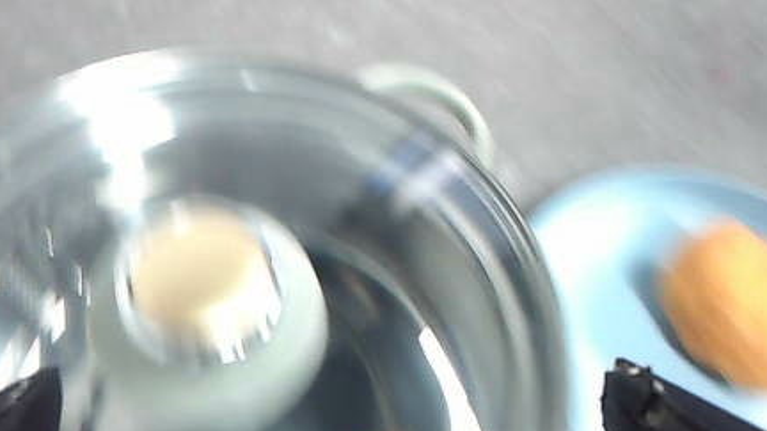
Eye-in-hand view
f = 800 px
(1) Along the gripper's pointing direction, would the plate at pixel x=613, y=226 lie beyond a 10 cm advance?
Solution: yes
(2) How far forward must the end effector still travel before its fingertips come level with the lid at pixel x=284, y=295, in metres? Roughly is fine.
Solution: 0.11 m
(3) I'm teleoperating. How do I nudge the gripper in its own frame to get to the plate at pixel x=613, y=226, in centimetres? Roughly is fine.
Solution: right by 16 cm, then down by 9 cm, then forward by 31 cm
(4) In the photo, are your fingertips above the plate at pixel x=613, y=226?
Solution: no
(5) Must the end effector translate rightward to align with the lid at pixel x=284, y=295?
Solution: no
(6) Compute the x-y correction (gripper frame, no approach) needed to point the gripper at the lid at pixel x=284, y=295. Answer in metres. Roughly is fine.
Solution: left by 0.02 m, then down by 0.03 m
